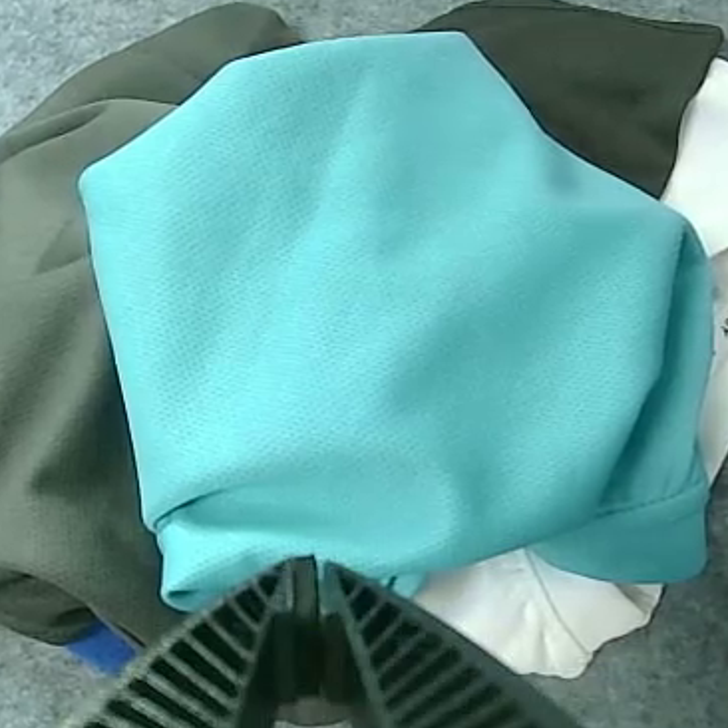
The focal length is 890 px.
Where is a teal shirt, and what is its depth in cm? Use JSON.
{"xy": [412, 337], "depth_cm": 20.6}
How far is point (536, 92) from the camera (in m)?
0.315
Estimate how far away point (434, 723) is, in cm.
9.8
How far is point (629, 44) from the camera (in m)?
0.313
